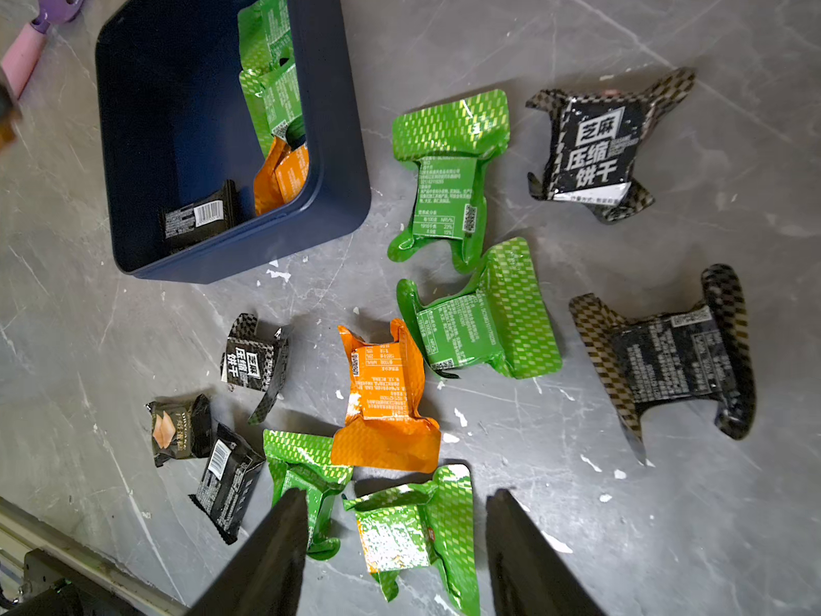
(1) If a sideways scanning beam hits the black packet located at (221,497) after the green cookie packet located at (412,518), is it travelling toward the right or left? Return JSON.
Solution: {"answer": "left"}
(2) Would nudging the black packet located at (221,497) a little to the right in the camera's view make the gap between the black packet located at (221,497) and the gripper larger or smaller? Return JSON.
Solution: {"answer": "smaller"}
